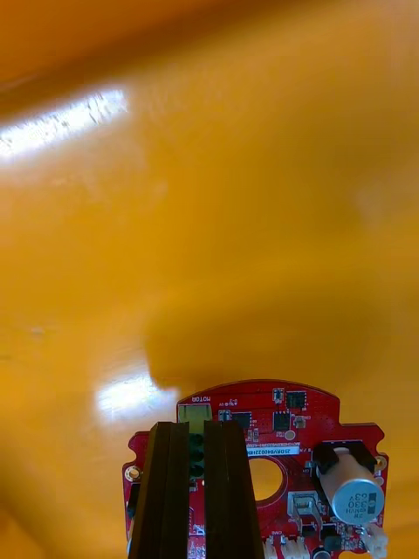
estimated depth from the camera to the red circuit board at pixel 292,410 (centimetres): 12
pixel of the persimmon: Not in frame.
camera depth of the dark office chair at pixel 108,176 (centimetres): Not in the image.
